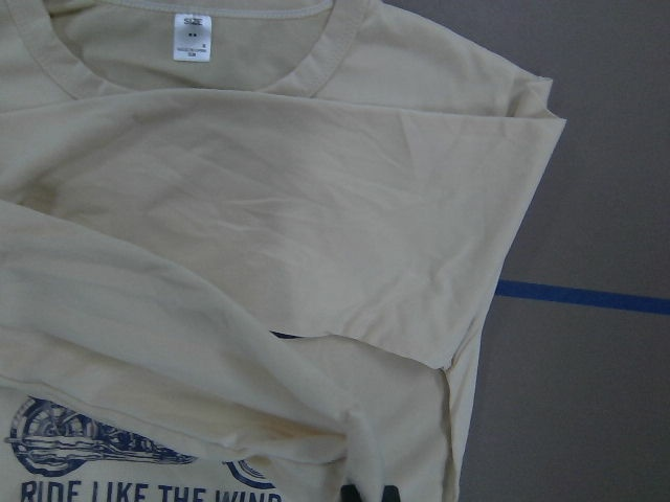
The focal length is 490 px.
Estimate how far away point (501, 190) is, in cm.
29.9
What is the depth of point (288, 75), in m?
0.284
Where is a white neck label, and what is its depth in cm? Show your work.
Location: (192, 26)
Edge pixels: (174, 36), (210, 38)
Apparent size = √((210 − 174)² + (38 − 36)²) = 36 px
Real size ≈ 2.1 cm
Distance = focal length × real size ÷ apparent size = 490 × 2.1 ÷ 36 = 28.6 cm
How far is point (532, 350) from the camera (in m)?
0.309
